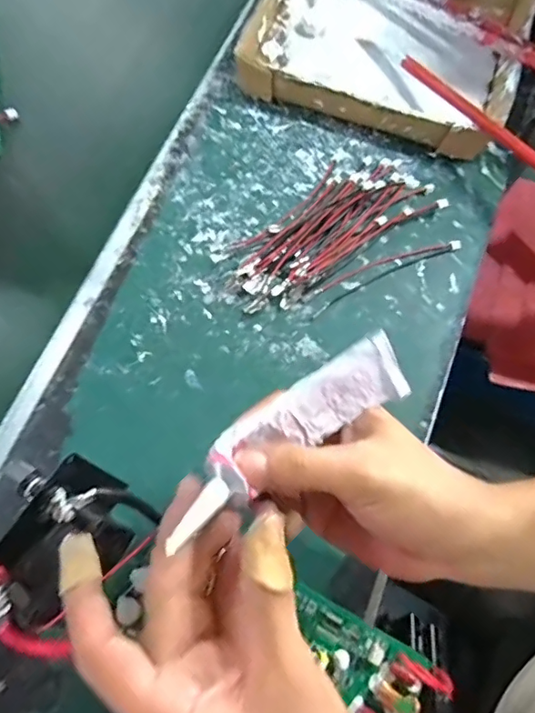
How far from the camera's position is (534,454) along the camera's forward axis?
3.072 feet

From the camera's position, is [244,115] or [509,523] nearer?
[509,523]

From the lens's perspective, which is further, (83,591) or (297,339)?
(297,339)

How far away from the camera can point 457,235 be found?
0.434 m

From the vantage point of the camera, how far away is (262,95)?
1.526 feet

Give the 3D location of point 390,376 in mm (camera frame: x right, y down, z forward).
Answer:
(59, 9, 260)

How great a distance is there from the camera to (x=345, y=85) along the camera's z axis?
0.480 meters

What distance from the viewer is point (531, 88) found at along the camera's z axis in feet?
1.605

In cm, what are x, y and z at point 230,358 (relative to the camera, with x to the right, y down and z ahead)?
(-2.8, 0.1, 40.3)

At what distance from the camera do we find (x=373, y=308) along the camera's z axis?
41.6cm

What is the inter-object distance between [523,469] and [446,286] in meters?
0.683

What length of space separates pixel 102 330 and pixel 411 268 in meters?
0.248

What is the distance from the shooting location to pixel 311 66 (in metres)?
0.484

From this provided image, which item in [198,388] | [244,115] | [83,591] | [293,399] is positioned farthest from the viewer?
[244,115]

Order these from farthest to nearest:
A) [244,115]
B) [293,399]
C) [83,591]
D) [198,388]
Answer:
[244,115], [198,388], [293,399], [83,591]

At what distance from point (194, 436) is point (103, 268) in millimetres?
155

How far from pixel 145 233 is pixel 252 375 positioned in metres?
0.151

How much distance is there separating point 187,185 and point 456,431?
29.19 inches

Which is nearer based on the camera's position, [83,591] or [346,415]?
[83,591]

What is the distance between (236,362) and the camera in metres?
0.402

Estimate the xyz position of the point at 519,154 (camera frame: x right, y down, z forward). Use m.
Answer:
(0.198, -0.159, 0.410)

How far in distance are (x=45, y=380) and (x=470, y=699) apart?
1.350 ft

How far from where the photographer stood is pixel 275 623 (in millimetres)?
215
